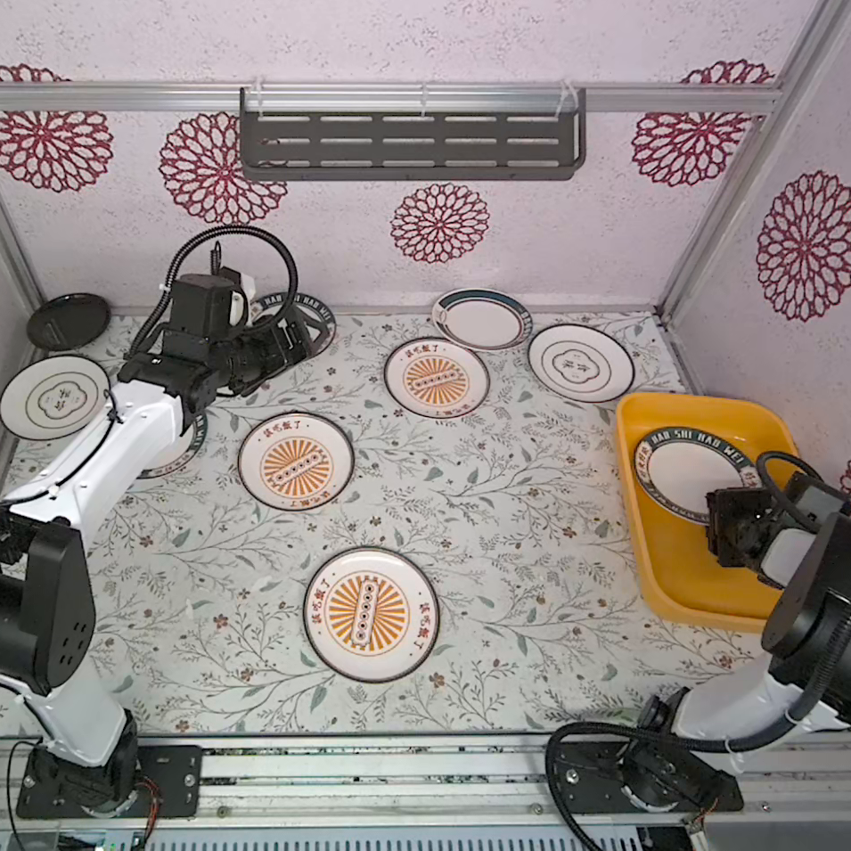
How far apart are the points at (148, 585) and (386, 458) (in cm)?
39.5
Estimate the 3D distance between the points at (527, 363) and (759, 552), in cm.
50.6
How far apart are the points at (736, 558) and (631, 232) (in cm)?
57.5
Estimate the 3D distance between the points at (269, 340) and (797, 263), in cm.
78.6
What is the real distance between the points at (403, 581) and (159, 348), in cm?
59.5
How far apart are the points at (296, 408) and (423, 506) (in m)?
0.27
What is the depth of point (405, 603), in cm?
88.7
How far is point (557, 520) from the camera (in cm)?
97.3
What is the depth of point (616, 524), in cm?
96.8
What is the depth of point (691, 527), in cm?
94.6
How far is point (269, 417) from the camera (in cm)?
107.6
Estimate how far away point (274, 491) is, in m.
1.00
